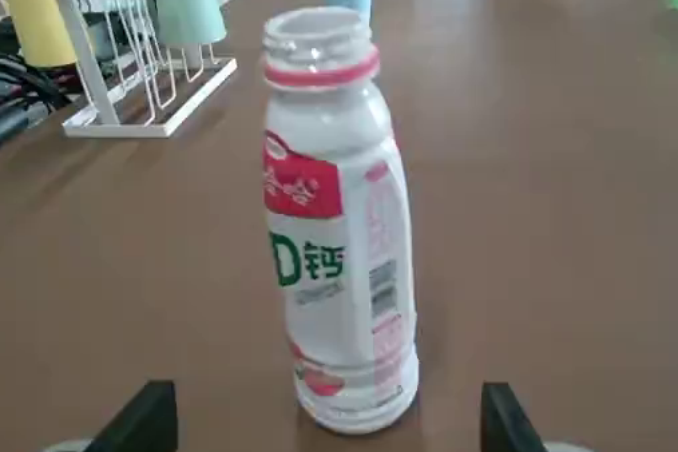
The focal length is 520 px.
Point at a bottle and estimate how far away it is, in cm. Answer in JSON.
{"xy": [333, 228], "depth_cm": 19.6}
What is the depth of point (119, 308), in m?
0.356
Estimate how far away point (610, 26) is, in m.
0.801
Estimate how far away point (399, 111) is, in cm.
58.9
